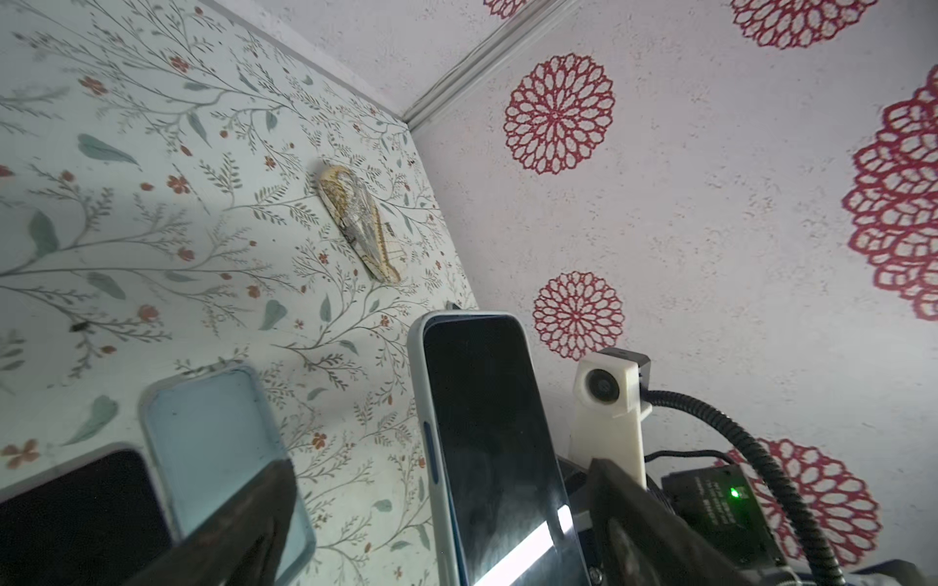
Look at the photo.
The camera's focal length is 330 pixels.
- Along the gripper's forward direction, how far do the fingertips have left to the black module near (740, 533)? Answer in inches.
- 2.3 in from the fingertips.
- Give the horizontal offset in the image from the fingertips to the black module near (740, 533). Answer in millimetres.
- Probably 189 mm to the right.
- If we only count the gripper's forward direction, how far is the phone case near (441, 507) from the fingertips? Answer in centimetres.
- It's 1.3 cm.
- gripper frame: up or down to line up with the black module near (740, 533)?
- Move down.
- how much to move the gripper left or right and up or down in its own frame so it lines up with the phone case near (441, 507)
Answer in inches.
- Move 0.1 in to the left and 1.4 in down.
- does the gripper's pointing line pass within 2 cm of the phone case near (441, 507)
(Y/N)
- N
